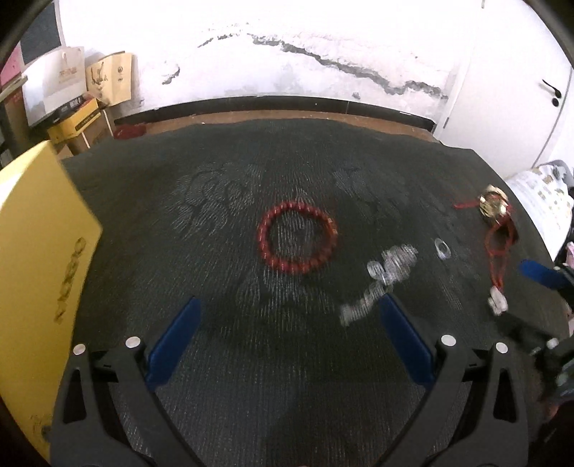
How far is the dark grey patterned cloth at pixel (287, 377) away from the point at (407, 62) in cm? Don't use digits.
One hundred seventy-seven centimetres
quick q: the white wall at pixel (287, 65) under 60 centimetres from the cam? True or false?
False
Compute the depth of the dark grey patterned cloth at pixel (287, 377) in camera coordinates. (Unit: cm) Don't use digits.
Eleven centimetres
